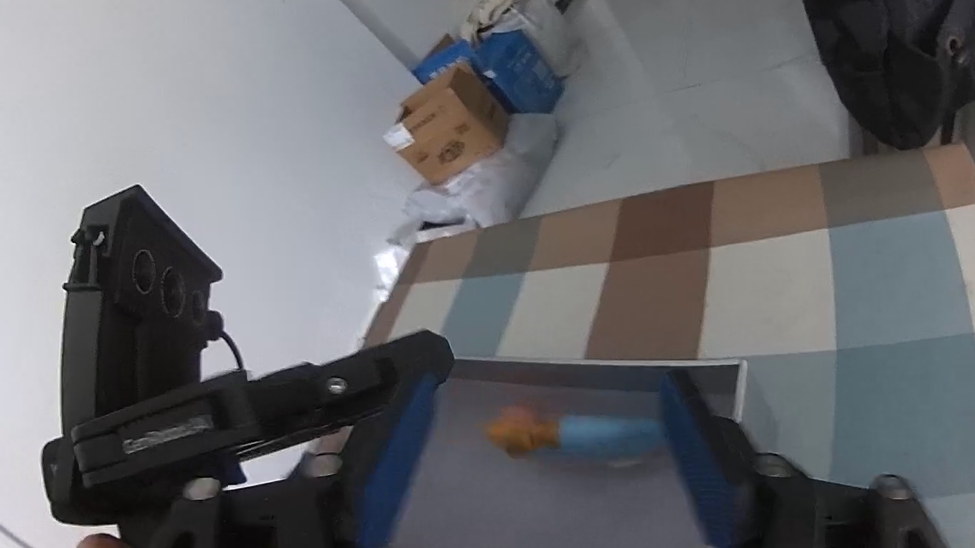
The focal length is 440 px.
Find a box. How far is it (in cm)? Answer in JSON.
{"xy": [452, 123], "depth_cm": 107.6}
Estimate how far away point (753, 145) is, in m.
0.819
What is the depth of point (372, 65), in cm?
115.1
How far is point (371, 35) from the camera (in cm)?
114.5
